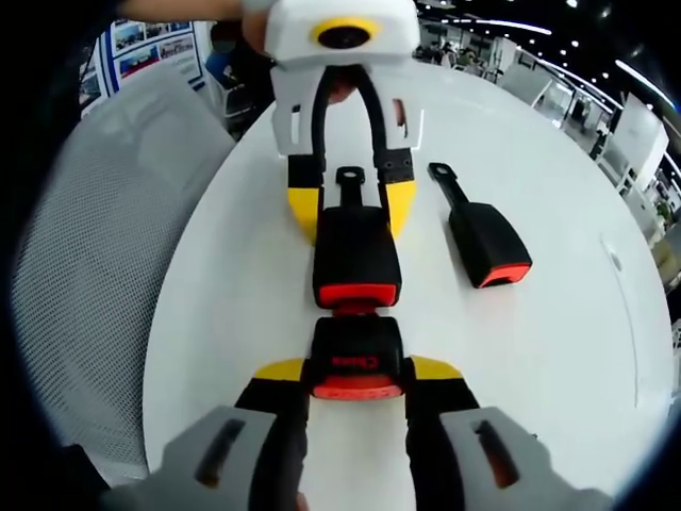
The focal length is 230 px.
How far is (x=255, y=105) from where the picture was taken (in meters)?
1.187

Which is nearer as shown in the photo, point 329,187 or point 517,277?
point 517,277

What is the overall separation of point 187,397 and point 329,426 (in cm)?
10.3

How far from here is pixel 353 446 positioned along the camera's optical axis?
9.8cm

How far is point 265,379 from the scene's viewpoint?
0.080m

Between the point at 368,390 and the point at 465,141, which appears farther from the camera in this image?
the point at 465,141

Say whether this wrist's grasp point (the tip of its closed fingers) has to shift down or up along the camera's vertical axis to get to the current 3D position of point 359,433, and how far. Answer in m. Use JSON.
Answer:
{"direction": "down", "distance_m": 0.039}

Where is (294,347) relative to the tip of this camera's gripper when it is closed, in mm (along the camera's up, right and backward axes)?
(7, -38, -7)

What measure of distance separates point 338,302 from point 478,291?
10.7 cm

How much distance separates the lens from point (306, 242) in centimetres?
17.6

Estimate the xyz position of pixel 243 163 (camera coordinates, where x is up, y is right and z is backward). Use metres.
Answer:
(0.123, -0.134, -0.245)

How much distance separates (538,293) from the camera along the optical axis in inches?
5.81

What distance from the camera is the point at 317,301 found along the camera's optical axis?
0.133 meters

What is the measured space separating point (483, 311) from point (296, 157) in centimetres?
17.0

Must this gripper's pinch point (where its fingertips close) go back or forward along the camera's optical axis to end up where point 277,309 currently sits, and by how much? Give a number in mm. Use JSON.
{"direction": "forward", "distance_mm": 21}

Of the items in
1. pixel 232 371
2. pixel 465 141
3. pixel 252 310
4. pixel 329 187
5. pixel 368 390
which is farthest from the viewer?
pixel 465 141

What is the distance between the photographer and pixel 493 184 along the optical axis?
226 millimetres

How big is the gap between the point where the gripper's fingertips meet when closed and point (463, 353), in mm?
72

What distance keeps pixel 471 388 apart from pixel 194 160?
36.5cm

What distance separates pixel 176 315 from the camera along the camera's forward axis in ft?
0.457

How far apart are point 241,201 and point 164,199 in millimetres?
99

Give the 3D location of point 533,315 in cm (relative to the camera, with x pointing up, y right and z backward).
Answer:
(-4.6, 15.5, -13.7)

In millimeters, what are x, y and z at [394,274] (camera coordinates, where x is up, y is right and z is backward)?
(-8, 26, -125)

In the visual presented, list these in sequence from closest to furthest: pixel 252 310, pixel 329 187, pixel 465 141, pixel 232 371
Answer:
1. pixel 232 371
2. pixel 252 310
3. pixel 329 187
4. pixel 465 141

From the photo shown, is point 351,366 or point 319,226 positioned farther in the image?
point 319,226

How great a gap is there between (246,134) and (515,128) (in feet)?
2.010

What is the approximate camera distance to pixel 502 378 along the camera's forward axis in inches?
4.50
